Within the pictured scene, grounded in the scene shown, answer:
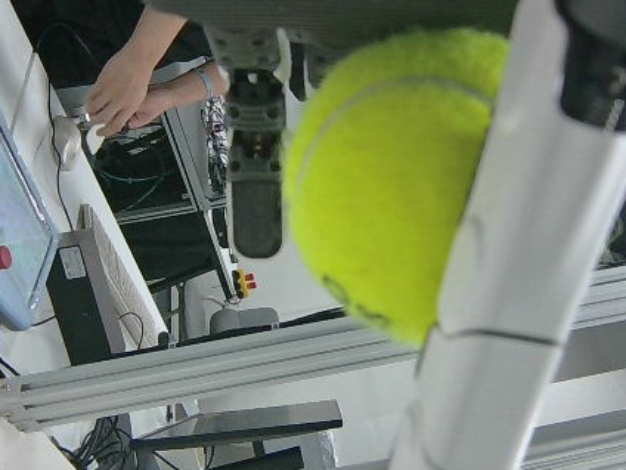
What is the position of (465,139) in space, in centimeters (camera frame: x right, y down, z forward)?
(2.4, -1.5, 10.7)

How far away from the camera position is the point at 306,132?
0.388 feet

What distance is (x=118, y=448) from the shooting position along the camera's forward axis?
1.12 meters

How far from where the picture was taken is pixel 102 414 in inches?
29.13

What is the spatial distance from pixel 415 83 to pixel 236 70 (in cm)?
6.7

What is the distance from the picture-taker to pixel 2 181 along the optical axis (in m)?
0.94

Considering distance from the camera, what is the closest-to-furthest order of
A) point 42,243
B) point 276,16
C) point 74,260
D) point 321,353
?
point 276,16 < point 321,353 < point 42,243 < point 74,260

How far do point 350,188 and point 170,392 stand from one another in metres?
0.64

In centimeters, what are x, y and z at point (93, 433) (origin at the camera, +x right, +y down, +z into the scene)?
(-33.2, 30.1, 105.7)

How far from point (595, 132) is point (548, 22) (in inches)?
0.59

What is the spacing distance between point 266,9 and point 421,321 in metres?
0.06

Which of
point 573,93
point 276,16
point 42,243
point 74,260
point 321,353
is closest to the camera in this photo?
point 573,93

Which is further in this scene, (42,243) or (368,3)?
(42,243)

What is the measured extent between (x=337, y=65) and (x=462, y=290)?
0.04 m

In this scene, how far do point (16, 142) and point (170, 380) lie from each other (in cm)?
58.3

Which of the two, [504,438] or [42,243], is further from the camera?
[42,243]

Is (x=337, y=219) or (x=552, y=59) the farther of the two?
(x=337, y=219)

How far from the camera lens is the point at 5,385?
2.337 ft

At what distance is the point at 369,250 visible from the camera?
119 millimetres

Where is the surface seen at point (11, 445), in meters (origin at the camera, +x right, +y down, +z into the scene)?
(-0.311, 0.217, 0.724)

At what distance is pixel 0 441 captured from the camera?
27.77 inches

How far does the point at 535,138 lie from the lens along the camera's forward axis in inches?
3.44

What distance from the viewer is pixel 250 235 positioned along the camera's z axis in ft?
0.71
